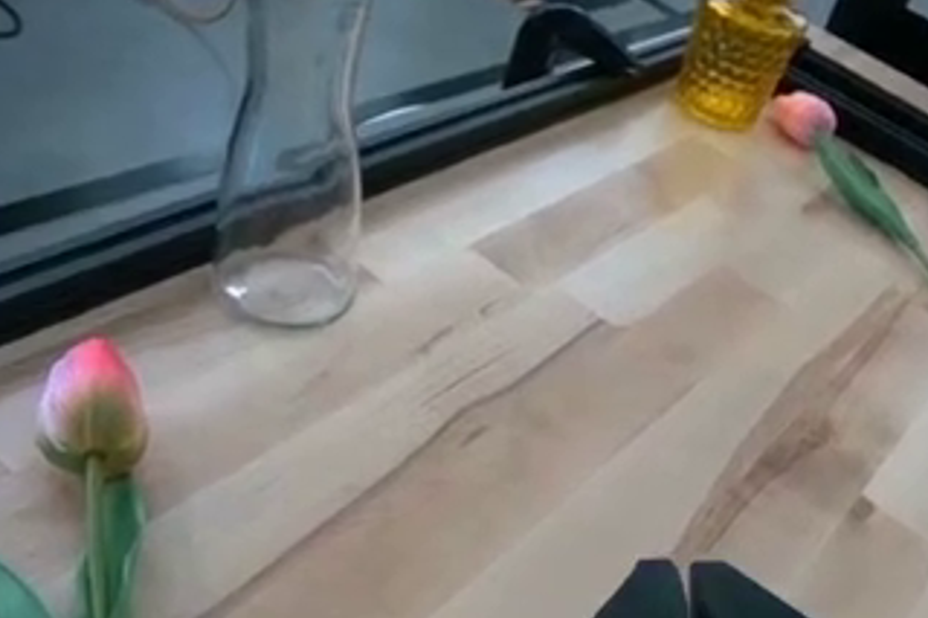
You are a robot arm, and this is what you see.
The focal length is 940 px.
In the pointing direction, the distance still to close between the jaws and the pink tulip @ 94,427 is 18 cm.
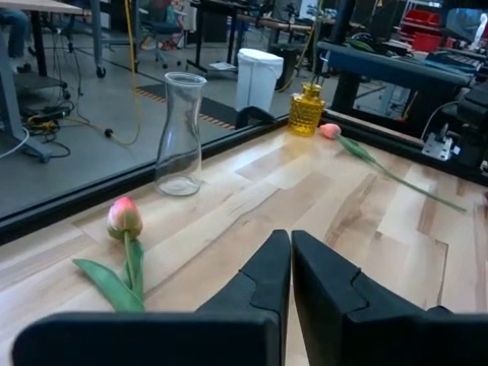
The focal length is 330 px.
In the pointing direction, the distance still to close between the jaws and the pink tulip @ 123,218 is 19 cm.
